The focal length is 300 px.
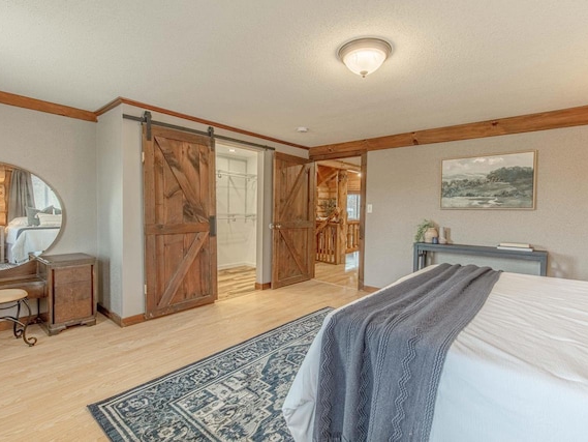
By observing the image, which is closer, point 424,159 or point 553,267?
point 553,267

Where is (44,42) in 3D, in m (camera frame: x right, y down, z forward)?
(-1.71, -1.22, 2.11)

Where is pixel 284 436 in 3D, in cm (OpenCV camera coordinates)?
(-5, 121, 170)

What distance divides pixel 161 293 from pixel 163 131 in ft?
6.08

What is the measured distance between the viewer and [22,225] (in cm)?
332

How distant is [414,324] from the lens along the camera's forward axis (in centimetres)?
135

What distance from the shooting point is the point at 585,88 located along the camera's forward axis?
8.58 ft

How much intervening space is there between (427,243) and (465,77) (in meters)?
2.09

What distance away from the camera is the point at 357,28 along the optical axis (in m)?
1.86

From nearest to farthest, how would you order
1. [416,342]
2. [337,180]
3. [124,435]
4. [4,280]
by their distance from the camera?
[416,342], [124,435], [4,280], [337,180]

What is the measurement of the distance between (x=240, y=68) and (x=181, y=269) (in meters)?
2.41

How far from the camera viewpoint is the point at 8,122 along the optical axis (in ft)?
10.3

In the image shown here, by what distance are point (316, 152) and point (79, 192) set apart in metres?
3.51

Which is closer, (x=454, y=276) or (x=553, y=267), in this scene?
(x=454, y=276)

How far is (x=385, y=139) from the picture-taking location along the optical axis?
4457 mm

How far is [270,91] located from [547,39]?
208 cm

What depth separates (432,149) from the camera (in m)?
4.08

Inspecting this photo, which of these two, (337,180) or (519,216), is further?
(337,180)

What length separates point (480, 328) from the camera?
4.49 ft

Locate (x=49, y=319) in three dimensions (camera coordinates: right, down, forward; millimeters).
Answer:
(-2428, 975, 3059)

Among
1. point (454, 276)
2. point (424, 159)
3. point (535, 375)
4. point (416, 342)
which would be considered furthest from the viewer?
point (424, 159)

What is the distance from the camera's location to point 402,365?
122 cm

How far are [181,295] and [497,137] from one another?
4.31 metres
